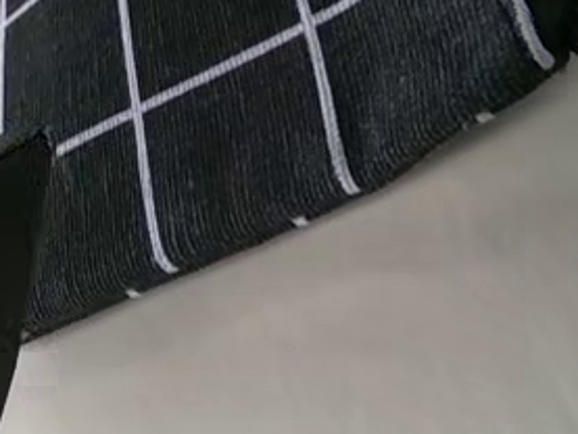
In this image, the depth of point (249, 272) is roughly 132 mm.
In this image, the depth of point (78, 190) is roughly 147 mm.
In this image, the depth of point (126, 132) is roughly 144 mm.
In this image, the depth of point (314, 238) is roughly 127 mm.
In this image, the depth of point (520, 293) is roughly 109 mm.
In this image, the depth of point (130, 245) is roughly 138 mm.
